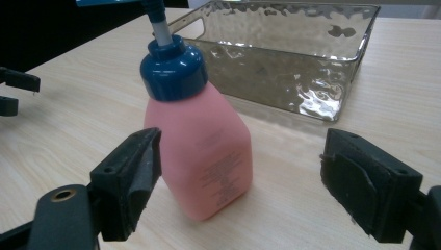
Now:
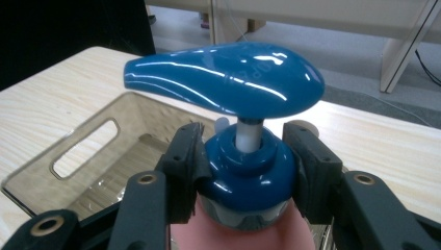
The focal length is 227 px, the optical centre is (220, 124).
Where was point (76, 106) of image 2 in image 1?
hidden
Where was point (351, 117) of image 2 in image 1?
[380, 21]
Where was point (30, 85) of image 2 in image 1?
[120, 30]
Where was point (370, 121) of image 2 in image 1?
[397, 21]
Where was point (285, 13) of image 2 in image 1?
out of view
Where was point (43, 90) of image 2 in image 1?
[130, 31]
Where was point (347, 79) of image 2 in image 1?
hidden
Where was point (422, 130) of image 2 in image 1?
out of view
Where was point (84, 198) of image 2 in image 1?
hidden
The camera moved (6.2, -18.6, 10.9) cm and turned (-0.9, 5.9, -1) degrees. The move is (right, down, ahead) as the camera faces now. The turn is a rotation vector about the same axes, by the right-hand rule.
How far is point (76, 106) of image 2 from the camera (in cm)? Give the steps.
Same point in image 1: hidden, so can't triangulate
Estimated depth: about 39.7 cm
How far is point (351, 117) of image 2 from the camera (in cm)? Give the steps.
Same point in image 1: (380, 21)
Lens distortion: small
Without the rotation = (380, 21) rotated by (0.9, -5.9, 1) degrees = (350, 26)
Parallax in y = 26 - 117 = -91 px
Pixels from centre = 26 - 124 = -98 px
Depth = (focal length * move down - pixels from centre * move ahead) / parallax = (227 * (-18.6) - (-98) * 10.9) / (-91) = (-4222.2 - (-1068.2)) / (-91) = -3154 / (-91) = 34.7 cm
